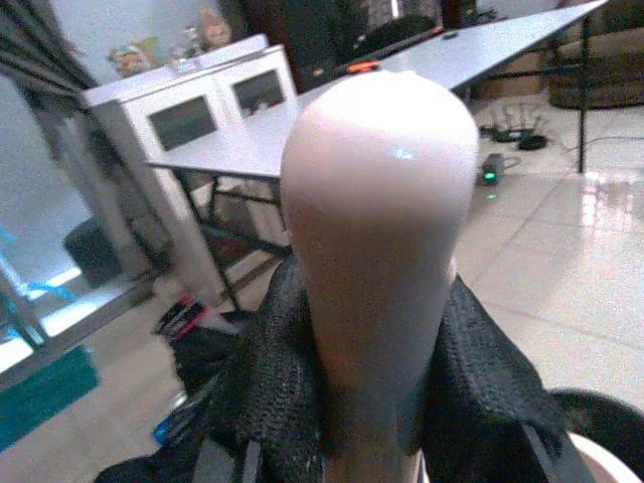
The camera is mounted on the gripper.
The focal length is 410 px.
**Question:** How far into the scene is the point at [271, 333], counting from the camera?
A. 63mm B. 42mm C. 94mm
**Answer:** A

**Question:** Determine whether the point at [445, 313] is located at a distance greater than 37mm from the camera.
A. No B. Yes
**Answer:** B

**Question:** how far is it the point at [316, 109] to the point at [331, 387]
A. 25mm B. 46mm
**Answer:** B

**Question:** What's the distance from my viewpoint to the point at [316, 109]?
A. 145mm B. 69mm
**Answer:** B

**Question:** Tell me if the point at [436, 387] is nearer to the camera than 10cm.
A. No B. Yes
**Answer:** B

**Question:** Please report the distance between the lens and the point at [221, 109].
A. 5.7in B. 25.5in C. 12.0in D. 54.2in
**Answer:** D

